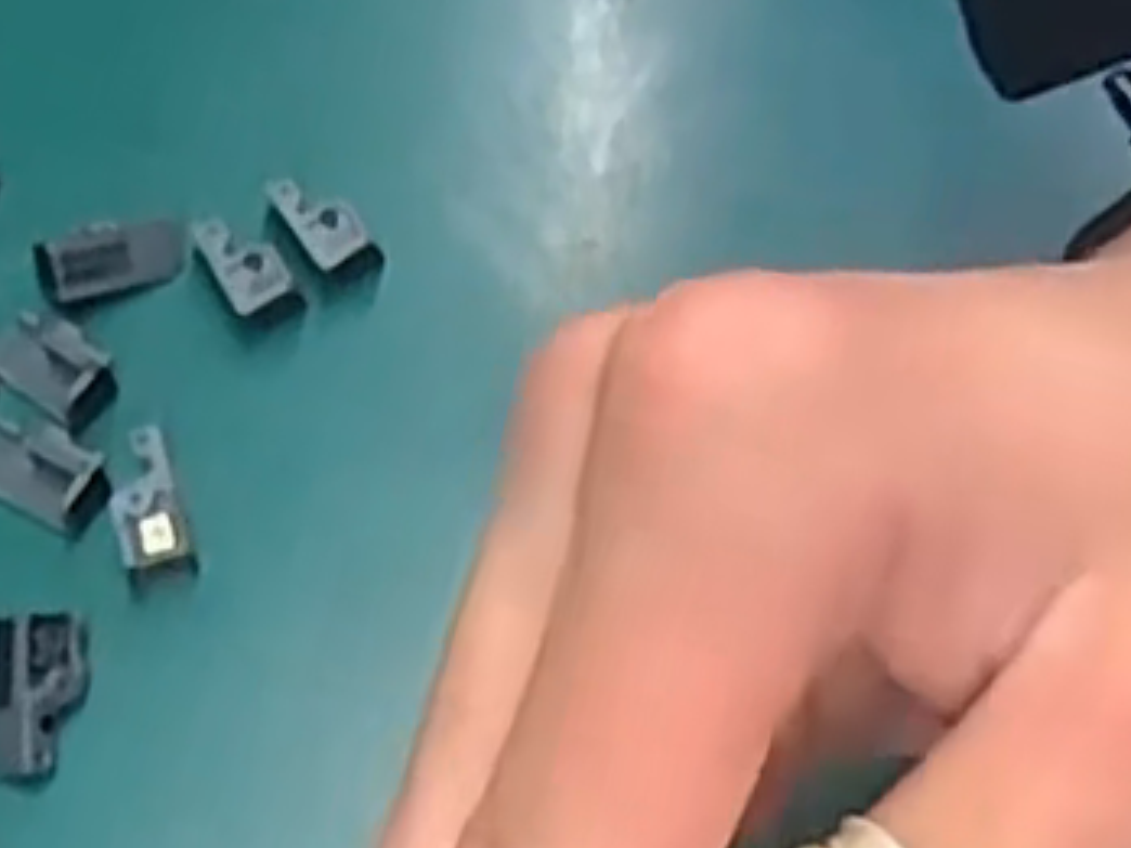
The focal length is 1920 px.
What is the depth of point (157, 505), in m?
0.277
